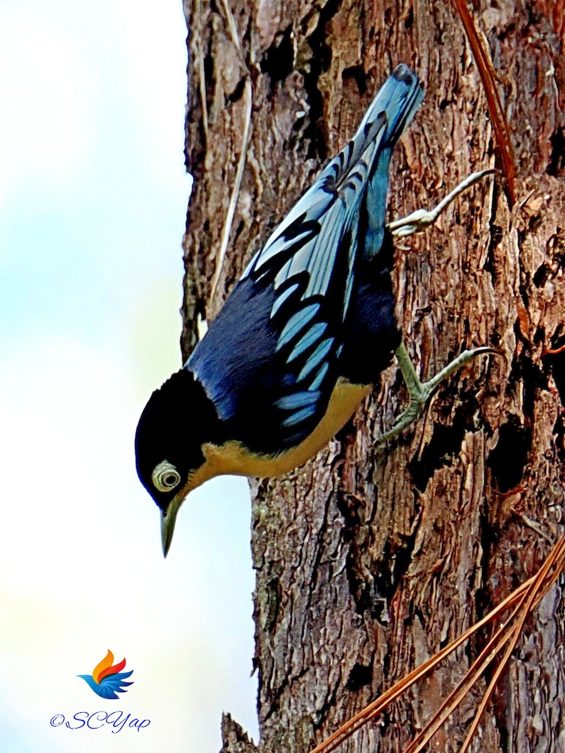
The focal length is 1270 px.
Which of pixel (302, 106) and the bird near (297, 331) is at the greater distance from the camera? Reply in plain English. Of pixel (302, 106) and the bird near (297, 331), the camera is farther from pixel (302, 106).
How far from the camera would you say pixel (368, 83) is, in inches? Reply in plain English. Pixel (368, 83) appears at a camera distance of 13.1in.
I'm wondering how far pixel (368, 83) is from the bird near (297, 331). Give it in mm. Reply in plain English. The Euclidean distance from the bird near (297, 331) to pixel (368, 83) measures 78mm.
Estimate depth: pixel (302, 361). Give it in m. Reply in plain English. From where the picture was taken, pixel (302, 361) is about 0.295m away.
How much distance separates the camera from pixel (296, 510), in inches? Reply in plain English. Measured from the camera, pixel (296, 510) is 13.2in away.
